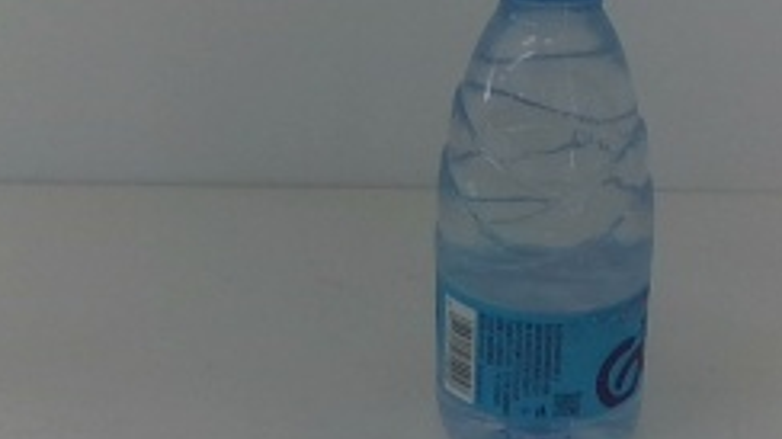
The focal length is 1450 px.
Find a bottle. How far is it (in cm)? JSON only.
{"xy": [546, 193], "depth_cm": 40.7}
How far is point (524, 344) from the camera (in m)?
0.422
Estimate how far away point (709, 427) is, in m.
0.477
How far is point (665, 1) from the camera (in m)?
0.613
